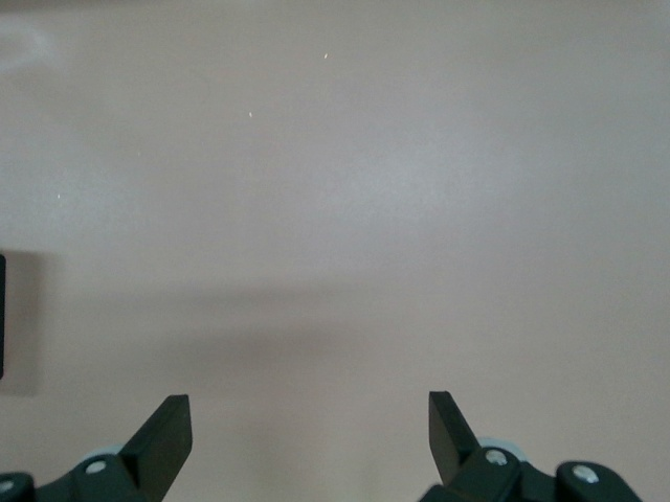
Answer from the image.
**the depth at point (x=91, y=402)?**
~69.8 cm

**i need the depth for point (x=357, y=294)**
~67.3 cm

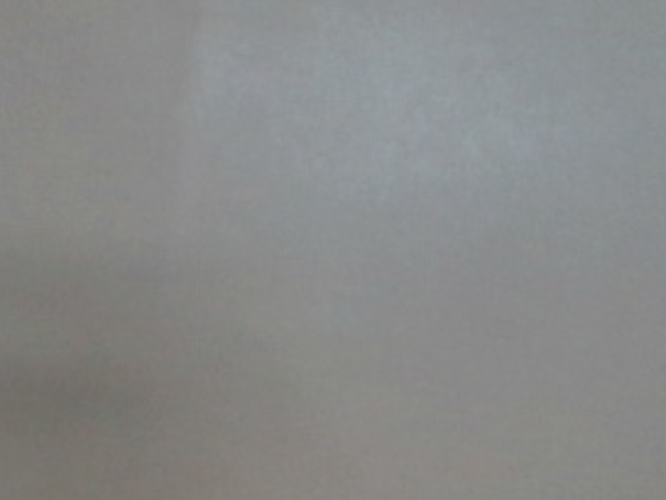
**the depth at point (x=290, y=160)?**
~65.5 cm

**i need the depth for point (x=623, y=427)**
~70.0 cm

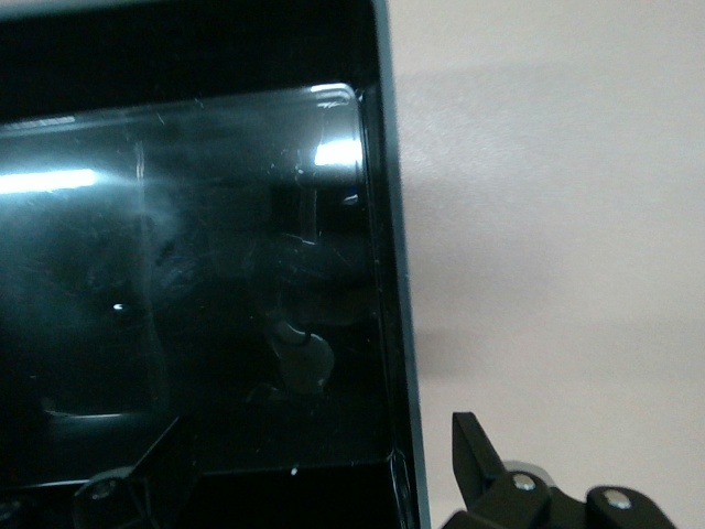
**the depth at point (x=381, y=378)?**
~25.2 cm

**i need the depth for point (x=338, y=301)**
~24.3 cm

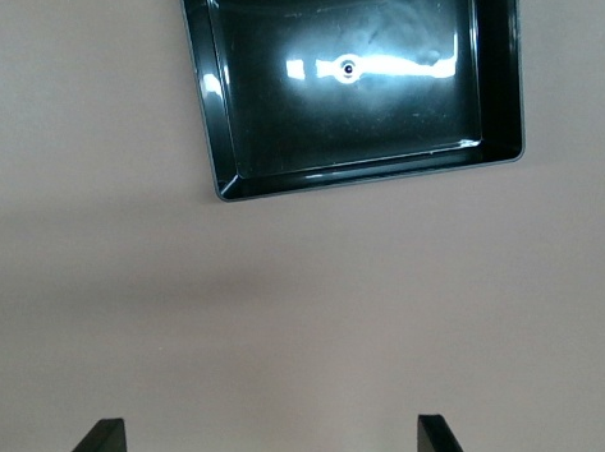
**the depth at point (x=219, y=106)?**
~57.8 cm

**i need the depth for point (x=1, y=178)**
~61.4 cm

